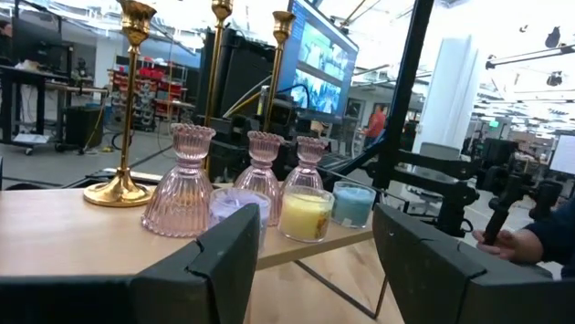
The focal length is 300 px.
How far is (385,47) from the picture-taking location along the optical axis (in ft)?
11.949

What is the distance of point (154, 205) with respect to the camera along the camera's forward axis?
10.36 inches

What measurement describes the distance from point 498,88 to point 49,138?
5.164 meters

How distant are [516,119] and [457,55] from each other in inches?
55.43

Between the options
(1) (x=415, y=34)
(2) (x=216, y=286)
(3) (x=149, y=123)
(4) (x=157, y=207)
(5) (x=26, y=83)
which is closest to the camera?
(2) (x=216, y=286)

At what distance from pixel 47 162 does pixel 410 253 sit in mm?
3255

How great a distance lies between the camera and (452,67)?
299.5cm

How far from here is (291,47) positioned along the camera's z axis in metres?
0.979

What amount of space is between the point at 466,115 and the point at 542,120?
52.79 inches

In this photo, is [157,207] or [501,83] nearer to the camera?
[157,207]

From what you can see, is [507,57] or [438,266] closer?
[438,266]

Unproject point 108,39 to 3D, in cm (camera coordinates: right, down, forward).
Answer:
(-240.0, -163.6, 395.5)

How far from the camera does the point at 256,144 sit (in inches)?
13.16

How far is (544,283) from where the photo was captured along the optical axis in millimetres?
42

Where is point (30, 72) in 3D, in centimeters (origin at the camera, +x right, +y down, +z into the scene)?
(-269.4, -93.8, 310.5)

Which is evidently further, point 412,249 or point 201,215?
point 201,215

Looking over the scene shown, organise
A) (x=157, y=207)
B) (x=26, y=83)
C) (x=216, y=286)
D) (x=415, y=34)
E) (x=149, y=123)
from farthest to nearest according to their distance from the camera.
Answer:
(x=149, y=123), (x=26, y=83), (x=415, y=34), (x=157, y=207), (x=216, y=286)

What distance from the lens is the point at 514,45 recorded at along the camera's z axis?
339.7cm

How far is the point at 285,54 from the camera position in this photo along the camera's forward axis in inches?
37.58

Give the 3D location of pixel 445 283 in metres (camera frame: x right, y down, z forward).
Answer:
(0.035, 0.027, 0.064)

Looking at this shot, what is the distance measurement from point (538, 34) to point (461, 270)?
4.555 metres

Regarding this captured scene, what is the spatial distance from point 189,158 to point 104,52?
15.130 ft

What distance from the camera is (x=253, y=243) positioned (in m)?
0.093
